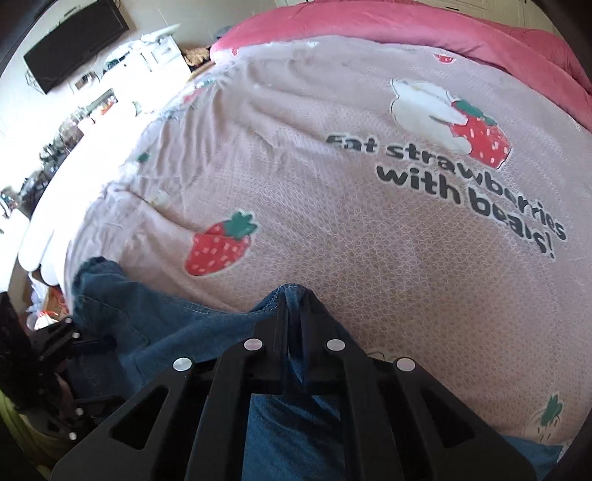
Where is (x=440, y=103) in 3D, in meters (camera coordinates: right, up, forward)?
(0.165, 0.159, 0.179)

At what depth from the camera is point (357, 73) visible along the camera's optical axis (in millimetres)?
254

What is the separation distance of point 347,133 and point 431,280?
0.16m

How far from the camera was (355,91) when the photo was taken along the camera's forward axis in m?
0.23

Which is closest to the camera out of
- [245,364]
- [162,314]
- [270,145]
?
[245,364]

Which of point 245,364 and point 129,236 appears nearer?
point 245,364

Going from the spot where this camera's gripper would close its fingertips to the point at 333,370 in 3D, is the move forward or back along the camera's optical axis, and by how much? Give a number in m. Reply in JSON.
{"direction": "back", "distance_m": 0.063}

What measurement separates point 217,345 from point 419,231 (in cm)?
14.6

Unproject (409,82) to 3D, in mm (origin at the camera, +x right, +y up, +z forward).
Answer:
(151, 210, 211)

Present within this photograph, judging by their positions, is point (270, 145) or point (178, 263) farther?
point (270, 145)

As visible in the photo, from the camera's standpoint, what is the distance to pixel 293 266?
15.2cm

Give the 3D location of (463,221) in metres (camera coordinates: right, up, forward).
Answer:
(0.118, 0.015, 0.125)

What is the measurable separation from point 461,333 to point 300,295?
9.8 cm

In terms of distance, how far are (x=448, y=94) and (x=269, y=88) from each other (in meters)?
0.27

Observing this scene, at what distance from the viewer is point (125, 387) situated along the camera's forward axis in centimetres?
12.3

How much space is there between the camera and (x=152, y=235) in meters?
0.22

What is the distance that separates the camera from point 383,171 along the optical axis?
0.542 ft

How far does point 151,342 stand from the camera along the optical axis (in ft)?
0.44

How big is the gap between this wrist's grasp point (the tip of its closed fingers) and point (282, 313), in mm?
32

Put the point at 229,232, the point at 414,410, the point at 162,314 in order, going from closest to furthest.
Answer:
the point at 414,410 < the point at 162,314 < the point at 229,232

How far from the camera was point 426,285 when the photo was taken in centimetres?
11.7

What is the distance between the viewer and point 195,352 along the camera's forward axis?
0.12 meters

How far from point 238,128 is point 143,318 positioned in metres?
0.24

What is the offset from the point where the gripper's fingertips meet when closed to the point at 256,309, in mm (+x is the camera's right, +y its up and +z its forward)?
(-25, -6, 12)

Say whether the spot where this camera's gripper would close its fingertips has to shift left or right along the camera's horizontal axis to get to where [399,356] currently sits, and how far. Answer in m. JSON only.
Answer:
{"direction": "right", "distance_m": 0.058}

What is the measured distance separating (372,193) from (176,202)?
0.21 meters

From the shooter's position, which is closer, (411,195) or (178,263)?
(411,195)
